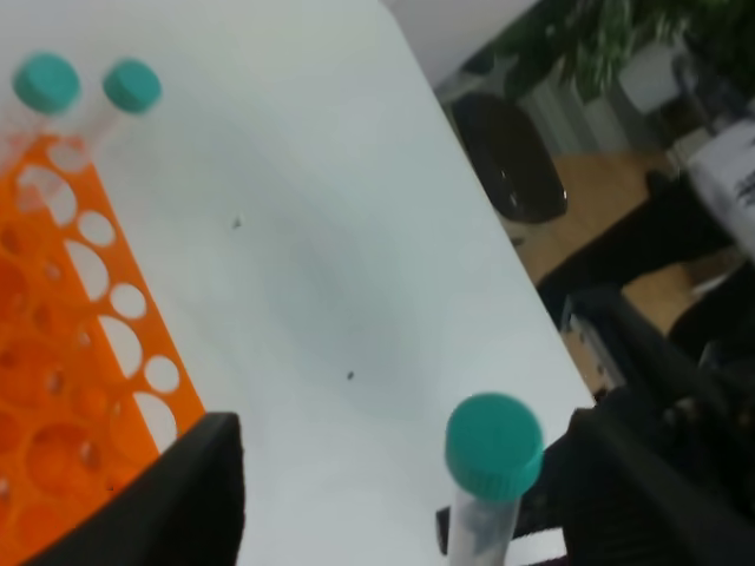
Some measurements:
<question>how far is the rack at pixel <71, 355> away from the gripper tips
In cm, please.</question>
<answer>About 23.4 cm.</answer>
